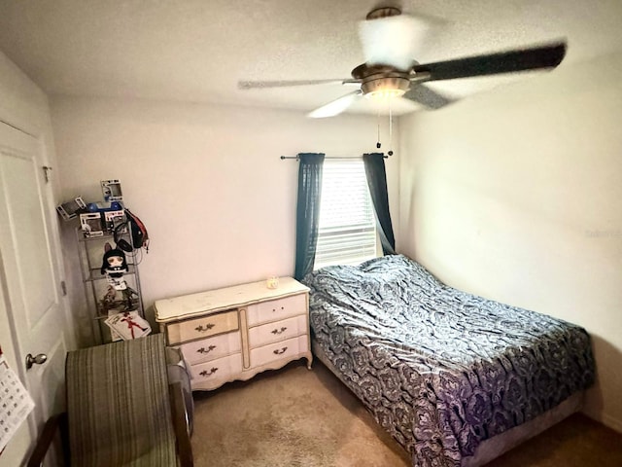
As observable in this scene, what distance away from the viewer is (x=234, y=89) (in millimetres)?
2398

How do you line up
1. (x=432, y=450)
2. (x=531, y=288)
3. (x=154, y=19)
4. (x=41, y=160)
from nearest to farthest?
(x=154, y=19), (x=432, y=450), (x=41, y=160), (x=531, y=288)

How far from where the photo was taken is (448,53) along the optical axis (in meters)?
1.87

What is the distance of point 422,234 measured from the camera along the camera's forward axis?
3576 mm

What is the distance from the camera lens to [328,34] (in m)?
1.56

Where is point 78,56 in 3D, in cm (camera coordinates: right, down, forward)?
(-121, -92, 170)

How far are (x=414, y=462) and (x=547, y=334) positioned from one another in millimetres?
1205

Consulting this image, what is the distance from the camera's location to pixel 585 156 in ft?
7.04

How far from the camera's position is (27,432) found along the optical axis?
1.38 meters

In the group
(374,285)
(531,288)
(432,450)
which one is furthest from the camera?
(374,285)

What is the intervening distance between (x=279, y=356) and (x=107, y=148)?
215 cm

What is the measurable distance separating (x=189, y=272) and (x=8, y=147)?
1.53m

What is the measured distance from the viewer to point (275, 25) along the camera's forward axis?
4.77 feet

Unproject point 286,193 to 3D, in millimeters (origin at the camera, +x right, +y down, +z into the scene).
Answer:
(-241, -392, 3178)

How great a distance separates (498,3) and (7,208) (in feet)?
7.54

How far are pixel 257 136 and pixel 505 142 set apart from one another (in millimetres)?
2096

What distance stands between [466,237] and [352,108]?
1.63 metres

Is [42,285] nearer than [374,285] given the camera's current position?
Yes

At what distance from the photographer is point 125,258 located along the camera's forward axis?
250 centimetres

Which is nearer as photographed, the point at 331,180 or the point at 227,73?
the point at 227,73

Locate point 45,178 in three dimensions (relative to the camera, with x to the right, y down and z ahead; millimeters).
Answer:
(-1688, -349, 2074)

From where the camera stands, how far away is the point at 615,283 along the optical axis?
2061mm

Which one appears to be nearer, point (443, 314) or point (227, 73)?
point (227, 73)
